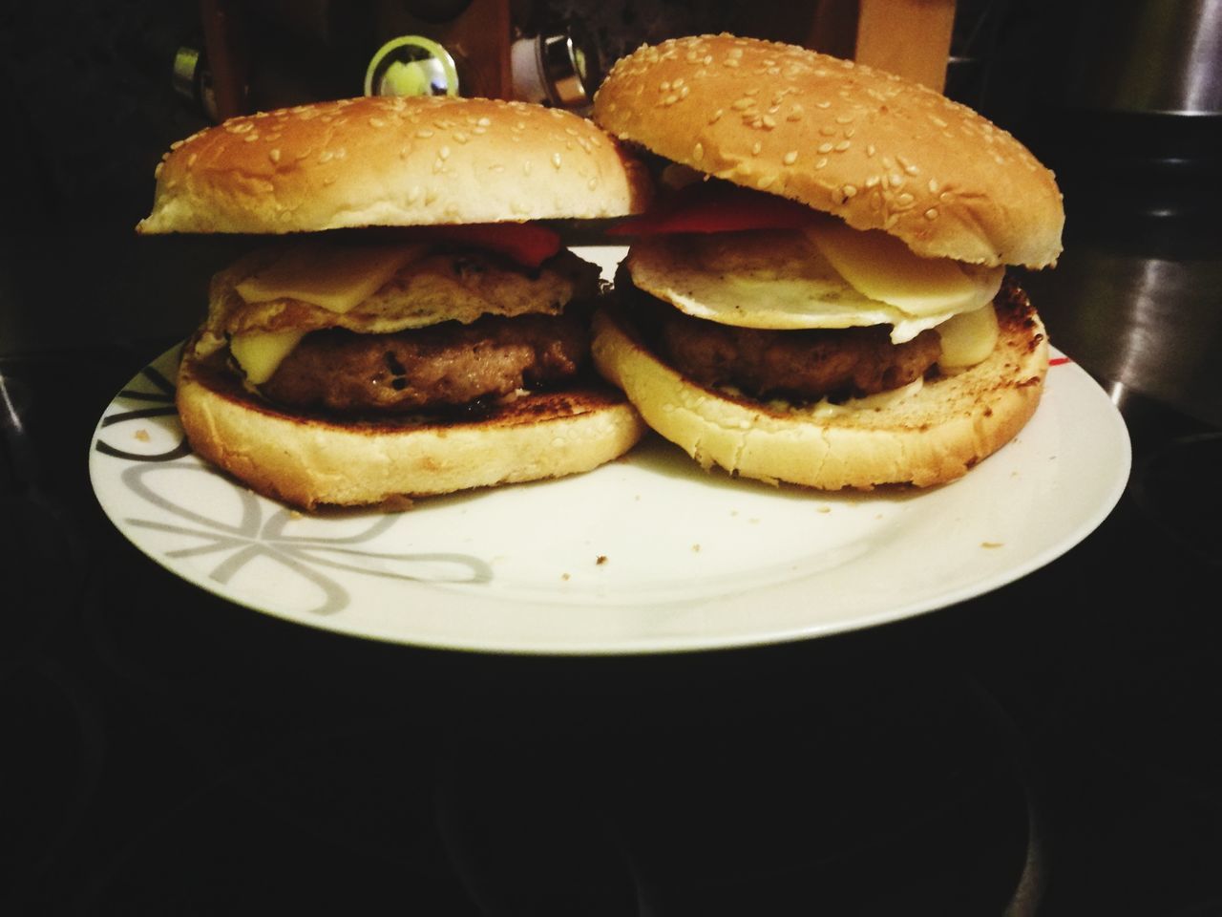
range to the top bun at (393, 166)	26.3 cm.
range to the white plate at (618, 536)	27.6 cm.
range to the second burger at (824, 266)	29.3 cm.
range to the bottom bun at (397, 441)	27.6 cm.
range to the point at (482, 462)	28.4 cm.
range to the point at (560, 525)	28.0 cm.
